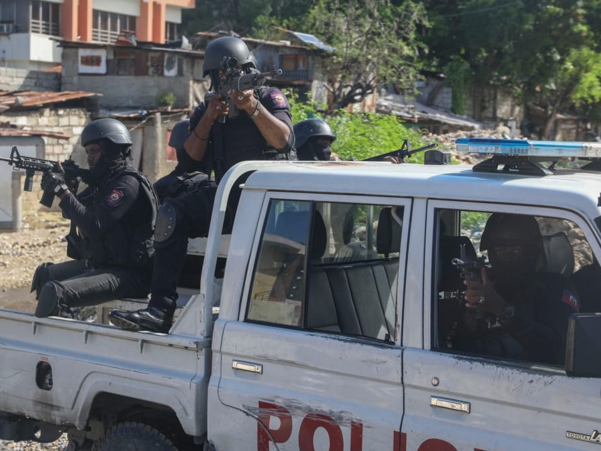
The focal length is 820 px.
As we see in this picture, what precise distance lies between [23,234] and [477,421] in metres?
14.0

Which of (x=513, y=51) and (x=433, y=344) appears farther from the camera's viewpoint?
(x=513, y=51)

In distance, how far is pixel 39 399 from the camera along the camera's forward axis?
3931 millimetres

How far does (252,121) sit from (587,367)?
2349 millimetres

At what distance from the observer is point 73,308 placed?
4185 mm

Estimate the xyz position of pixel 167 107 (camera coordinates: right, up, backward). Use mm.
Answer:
(-3358, 2995, -20526)

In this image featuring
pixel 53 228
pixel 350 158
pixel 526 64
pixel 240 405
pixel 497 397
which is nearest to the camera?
pixel 497 397

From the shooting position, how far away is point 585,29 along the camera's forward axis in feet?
89.9

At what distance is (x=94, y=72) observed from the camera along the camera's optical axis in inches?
853

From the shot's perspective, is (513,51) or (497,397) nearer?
(497,397)

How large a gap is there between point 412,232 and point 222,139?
5.27ft

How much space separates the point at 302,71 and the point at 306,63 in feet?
0.84

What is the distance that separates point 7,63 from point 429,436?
29098mm

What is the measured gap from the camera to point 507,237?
3.11 meters

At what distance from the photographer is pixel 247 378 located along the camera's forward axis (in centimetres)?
334

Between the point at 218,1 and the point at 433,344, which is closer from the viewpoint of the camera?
the point at 433,344

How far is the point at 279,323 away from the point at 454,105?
2745cm

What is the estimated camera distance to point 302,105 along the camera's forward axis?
11.8m

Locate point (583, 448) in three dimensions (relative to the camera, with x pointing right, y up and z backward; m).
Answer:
(0.91, -0.72, -2.68)

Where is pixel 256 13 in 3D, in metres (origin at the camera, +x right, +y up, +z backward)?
(-1.79, 8.66, -33.30)

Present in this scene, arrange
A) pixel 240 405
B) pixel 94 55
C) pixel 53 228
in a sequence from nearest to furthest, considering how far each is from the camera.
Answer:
pixel 240 405
pixel 53 228
pixel 94 55

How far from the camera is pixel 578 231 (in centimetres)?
291

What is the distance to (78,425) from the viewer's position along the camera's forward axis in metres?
3.80
